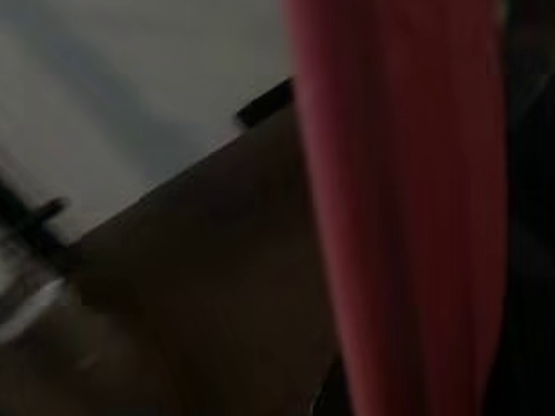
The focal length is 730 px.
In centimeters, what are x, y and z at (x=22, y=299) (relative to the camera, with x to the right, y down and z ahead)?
(-19.9, 7.1, 62.1)

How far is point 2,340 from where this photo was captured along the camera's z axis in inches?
25.43

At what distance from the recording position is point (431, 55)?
2.80 inches

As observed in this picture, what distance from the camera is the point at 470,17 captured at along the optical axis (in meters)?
0.08

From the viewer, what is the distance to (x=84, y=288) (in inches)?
24.75

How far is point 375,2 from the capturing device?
6.2 cm

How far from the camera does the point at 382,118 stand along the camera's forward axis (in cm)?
6.3

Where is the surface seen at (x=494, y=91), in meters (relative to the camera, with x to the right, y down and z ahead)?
(0.026, -0.014, 0.086)

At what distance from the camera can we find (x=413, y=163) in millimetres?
67

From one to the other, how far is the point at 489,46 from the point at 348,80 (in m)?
0.04

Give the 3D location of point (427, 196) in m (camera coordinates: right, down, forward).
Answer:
(0.014, -0.001, 0.070)

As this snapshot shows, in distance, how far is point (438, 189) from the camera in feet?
0.24

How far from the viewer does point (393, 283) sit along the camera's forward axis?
0.213 feet
